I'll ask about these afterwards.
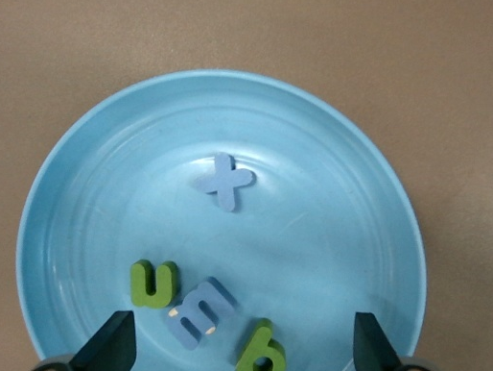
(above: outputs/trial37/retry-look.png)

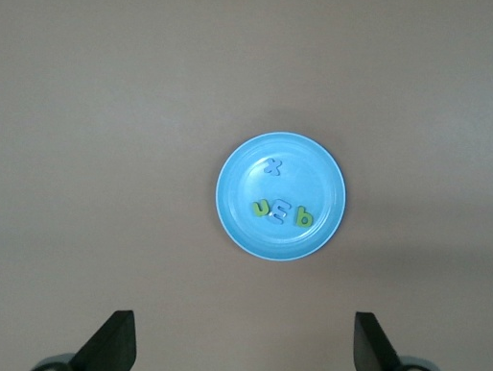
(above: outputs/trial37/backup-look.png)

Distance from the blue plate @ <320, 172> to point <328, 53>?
18.5 centimeters.
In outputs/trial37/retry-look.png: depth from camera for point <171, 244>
20.2 centimeters.
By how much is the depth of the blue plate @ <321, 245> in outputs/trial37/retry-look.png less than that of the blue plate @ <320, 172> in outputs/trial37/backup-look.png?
39.0 centimeters.
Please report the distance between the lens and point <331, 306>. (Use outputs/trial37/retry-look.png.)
19.1 centimeters.
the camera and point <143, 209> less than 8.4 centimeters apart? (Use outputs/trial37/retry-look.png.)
No.
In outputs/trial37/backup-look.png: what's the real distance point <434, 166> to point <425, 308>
23.4 centimeters.
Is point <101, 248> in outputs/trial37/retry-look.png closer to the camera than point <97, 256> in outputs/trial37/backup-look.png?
Yes.
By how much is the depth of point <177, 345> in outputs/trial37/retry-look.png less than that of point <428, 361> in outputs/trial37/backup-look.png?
38.5 centimeters.
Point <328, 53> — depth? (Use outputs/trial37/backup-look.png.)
57.3 centimeters.
